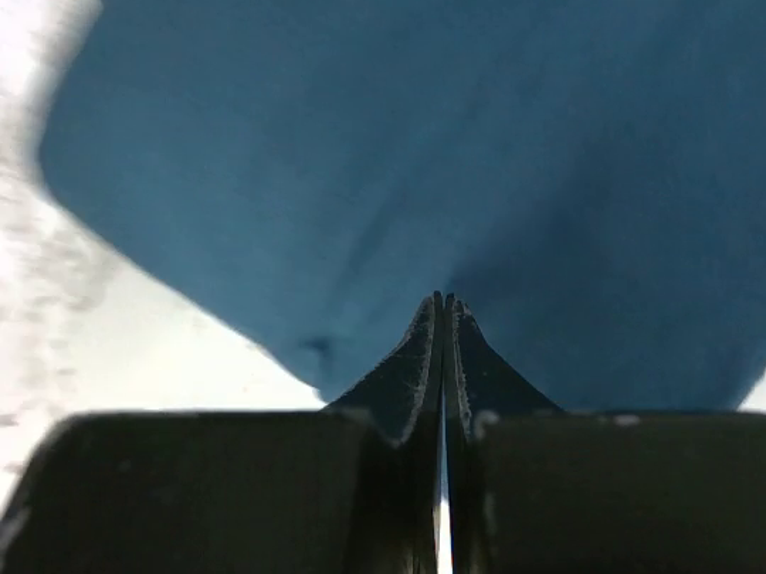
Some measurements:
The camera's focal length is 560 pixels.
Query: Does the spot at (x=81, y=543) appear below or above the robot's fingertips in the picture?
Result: Below
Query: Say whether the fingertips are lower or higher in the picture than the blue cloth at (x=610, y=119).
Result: Lower
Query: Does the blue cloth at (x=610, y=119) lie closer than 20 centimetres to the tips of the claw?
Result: Yes
